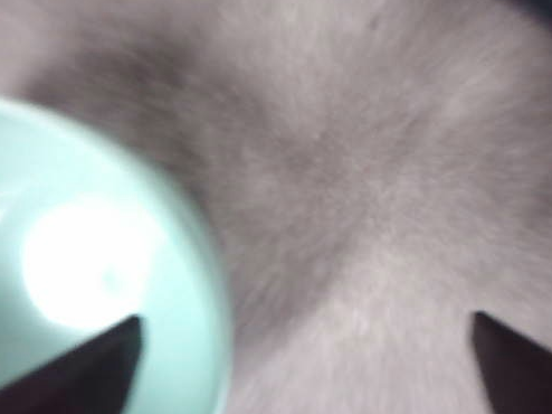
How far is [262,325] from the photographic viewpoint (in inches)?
7.08

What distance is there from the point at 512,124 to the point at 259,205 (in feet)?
0.277

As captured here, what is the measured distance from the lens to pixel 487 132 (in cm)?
15.5

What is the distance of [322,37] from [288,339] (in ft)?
0.338

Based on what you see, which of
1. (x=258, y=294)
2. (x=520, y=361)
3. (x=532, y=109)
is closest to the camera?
(x=520, y=361)

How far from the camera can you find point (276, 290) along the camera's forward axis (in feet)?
0.578

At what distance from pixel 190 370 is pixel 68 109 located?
94 millimetres

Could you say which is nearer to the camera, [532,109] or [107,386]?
[107,386]

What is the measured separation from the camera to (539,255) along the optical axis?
0.529ft

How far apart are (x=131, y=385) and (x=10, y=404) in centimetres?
3.7

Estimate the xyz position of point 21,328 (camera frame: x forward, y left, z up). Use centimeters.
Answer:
(18.0, 8.7, -4.2)

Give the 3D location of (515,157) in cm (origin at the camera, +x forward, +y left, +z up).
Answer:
(15.5, -7.6, 1.6)

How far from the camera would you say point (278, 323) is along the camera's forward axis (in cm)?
17.9

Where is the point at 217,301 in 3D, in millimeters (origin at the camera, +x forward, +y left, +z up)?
(152, 17, -28)

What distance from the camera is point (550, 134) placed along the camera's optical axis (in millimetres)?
152

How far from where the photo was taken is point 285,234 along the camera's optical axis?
171 millimetres

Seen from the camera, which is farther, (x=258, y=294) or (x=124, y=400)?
(x=258, y=294)

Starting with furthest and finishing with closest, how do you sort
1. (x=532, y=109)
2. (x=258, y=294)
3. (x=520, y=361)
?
1. (x=258, y=294)
2. (x=532, y=109)
3. (x=520, y=361)

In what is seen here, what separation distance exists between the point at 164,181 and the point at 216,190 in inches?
0.68

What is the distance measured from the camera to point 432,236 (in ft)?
0.540

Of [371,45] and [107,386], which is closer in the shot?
[107,386]

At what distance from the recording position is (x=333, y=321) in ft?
0.577

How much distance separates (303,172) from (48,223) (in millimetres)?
85
